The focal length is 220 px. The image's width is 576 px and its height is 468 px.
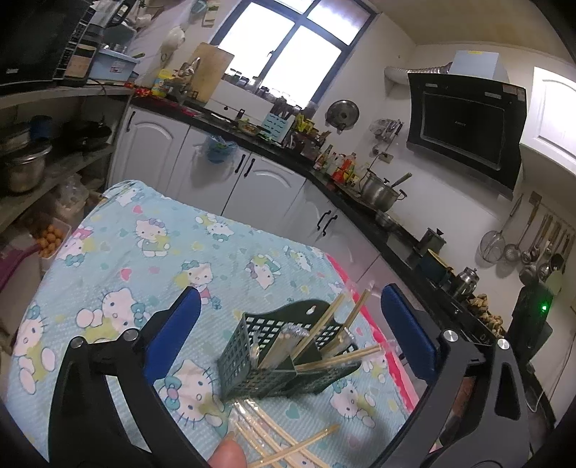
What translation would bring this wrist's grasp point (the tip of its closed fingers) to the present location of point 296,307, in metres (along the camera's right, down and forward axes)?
(0.012, 0.062, 0.134)

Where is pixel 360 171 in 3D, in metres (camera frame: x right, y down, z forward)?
(0.619, -0.492, 1.761)

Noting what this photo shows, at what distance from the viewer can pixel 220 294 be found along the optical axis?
0.400 meters

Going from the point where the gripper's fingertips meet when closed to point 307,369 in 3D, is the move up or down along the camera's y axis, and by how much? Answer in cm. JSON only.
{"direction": "down", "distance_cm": 14.7}

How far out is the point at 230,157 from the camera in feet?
4.043

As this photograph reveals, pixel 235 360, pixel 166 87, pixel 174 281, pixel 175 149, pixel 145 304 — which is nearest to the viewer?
pixel 235 360

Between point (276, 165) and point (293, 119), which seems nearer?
point (276, 165)

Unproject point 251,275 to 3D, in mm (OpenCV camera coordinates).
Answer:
(-83, 106, 497)

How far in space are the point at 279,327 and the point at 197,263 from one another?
0.809ft

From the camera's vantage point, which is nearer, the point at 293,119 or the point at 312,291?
the point at 312,291

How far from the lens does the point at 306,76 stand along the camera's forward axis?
1.637m

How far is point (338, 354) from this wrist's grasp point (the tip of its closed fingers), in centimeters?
18.2

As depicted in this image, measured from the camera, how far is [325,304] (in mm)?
280

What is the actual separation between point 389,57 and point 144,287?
2556mm

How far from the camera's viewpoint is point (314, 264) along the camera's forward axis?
0.709 m

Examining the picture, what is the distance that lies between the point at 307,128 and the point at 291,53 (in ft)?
2.463

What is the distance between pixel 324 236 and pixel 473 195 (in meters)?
0.912

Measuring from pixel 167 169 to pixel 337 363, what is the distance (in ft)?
4.319

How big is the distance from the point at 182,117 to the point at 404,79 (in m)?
1.822

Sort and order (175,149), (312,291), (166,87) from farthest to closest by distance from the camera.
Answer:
(166,87)
(175,149)
(312,291)

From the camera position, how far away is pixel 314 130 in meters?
1.717

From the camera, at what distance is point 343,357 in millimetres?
234

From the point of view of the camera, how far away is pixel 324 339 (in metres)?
0.326

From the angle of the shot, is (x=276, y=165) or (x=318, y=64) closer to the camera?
(x=276, y=165)

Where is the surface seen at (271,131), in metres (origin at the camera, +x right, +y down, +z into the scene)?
(-0.128, -0.803, 1.706)

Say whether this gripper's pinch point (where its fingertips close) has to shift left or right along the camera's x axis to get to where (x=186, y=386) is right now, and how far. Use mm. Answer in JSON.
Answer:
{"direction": "left", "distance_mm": 132}

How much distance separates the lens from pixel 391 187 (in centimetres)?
111.4
